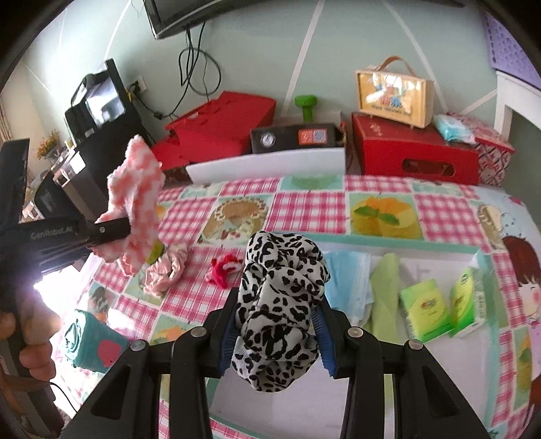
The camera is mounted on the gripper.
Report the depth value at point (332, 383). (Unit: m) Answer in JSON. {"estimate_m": 0.156}
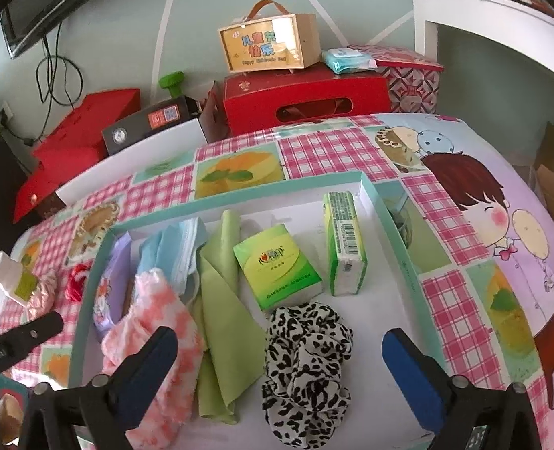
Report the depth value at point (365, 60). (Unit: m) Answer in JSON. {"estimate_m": 0.402}
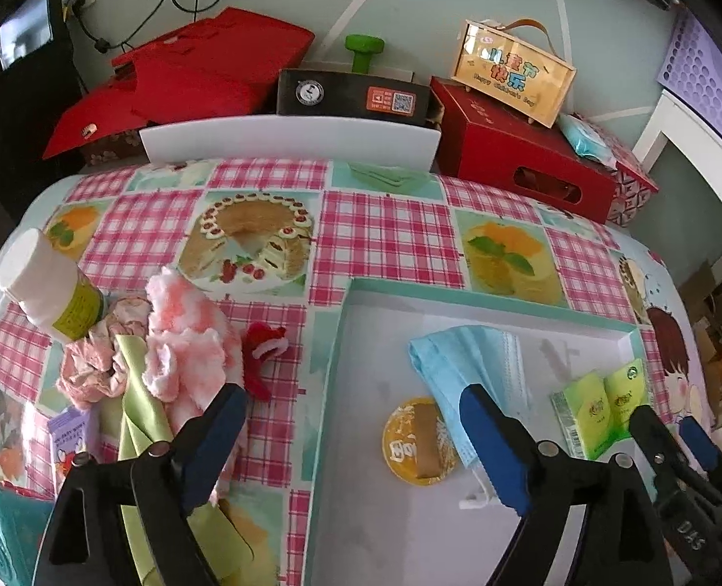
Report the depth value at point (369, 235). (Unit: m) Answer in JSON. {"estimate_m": 0.252}
